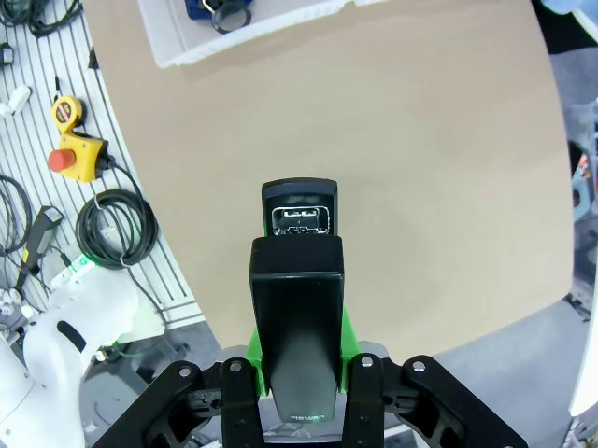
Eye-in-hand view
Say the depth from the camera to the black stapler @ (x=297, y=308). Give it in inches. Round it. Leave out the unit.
4
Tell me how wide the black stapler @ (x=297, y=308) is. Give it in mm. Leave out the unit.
25
